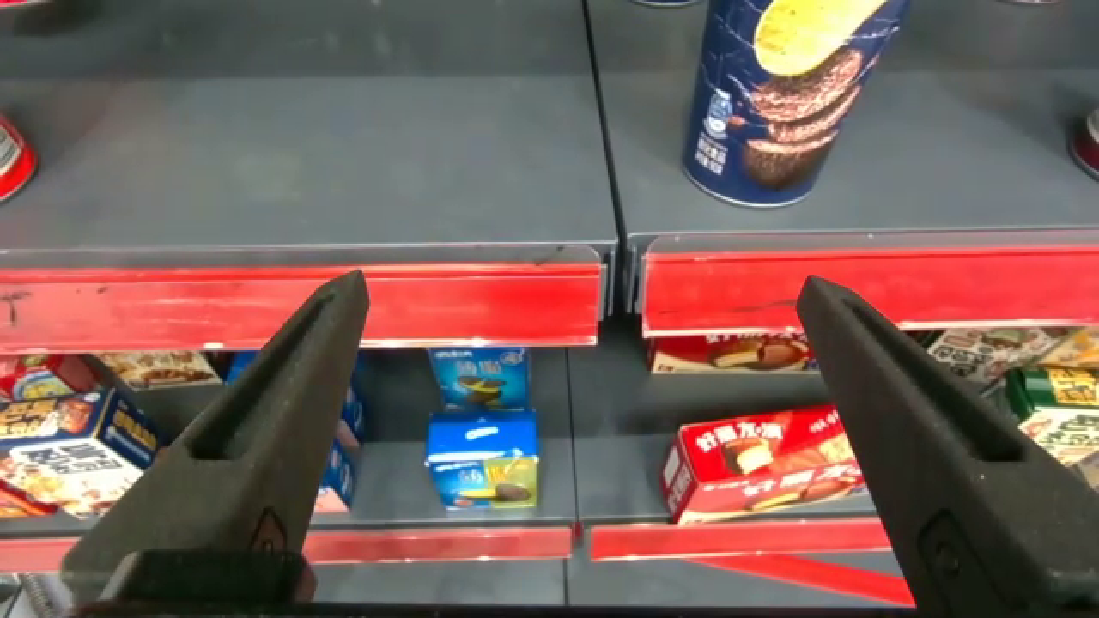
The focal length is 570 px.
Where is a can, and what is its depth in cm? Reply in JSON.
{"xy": [792, 50], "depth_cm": 21.2}
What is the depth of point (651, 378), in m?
0.693
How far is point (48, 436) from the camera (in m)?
0.474
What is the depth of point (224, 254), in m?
0.254
